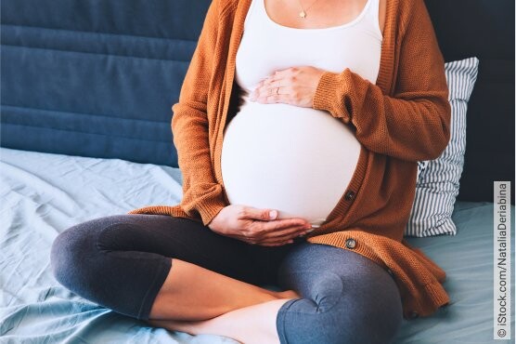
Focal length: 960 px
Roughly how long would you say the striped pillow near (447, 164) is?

0.43 meters

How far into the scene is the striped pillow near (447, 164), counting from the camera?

2.25 meters

